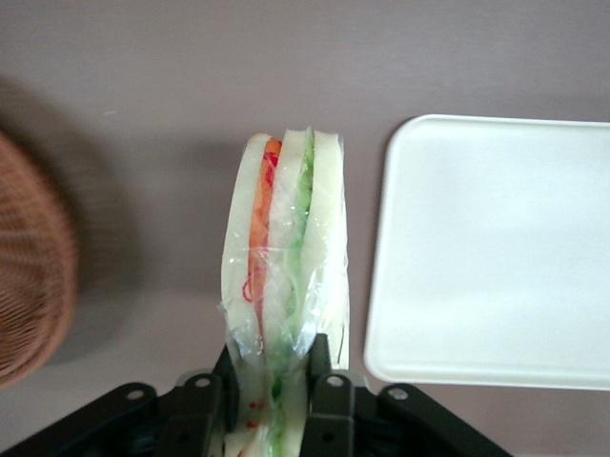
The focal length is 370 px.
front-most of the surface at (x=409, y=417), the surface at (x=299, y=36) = the surface at (x=409, y=417)
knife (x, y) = can't see any knife
